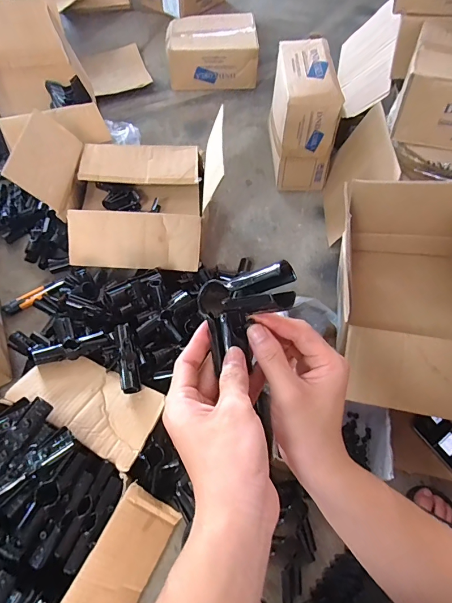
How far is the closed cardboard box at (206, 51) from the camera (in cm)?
144.3
